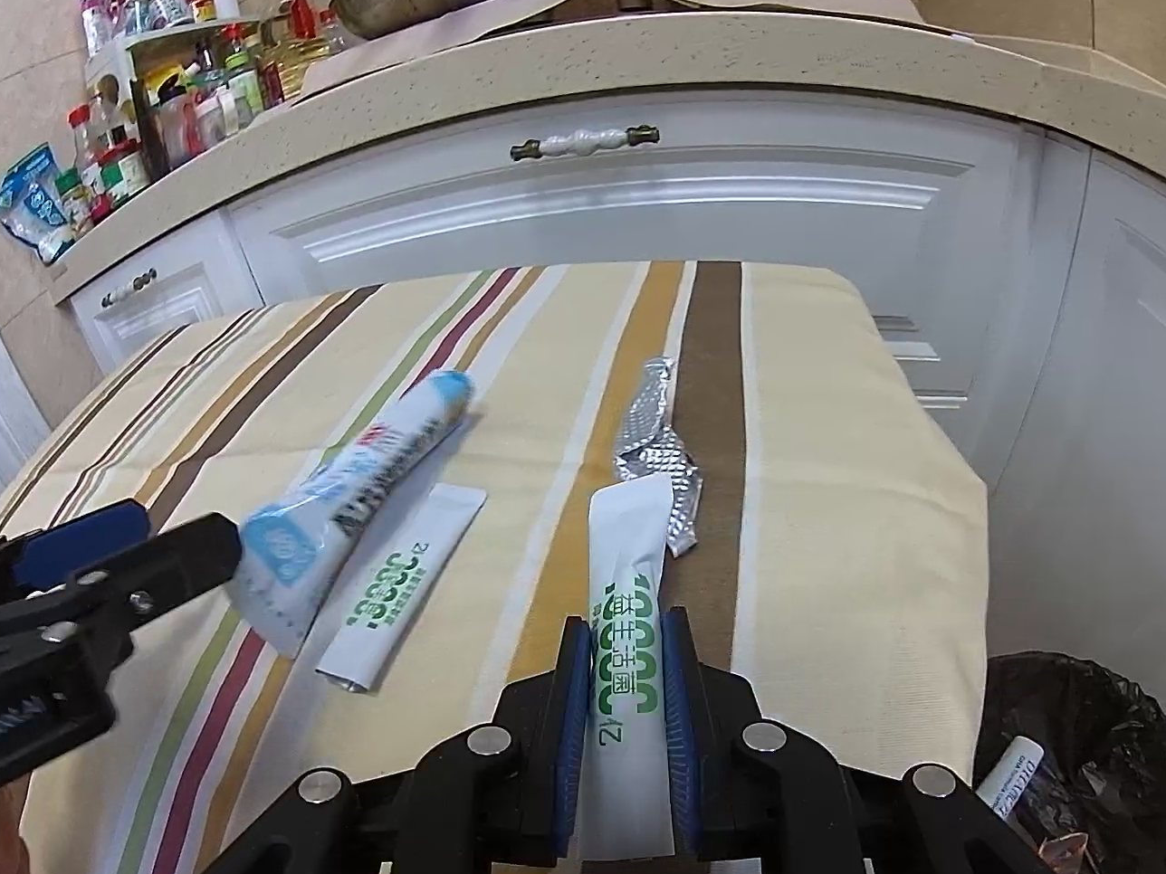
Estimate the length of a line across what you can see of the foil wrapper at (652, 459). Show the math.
Actual size ≈ 2.6 cm
Endpoints: (614, 468), (687, 452)
Size in pixels = √((687 − 614)² + (468 − 452)²) = 75 px
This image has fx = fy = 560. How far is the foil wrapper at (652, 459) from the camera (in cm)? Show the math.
Distance from the camera = focal length × actual size / size in pixels = 560 × 2.6 / 75 = 19.4 cm
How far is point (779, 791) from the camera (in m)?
0.066
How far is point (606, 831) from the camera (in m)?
0.094
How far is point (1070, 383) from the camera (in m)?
0.378
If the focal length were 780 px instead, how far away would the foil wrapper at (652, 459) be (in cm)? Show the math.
Distance from the camera = focal length × actual size / size in pixels = 780 × 2.6 / 75 = 27.0 cm
